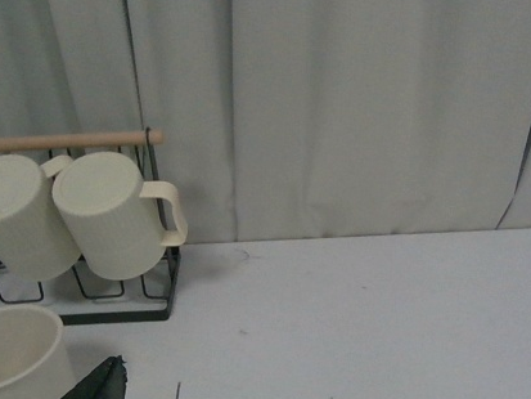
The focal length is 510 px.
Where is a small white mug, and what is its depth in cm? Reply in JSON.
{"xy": [4, 202], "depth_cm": 41.4}
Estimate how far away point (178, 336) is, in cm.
49.5
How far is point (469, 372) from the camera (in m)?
0.445
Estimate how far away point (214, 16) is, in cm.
47.2
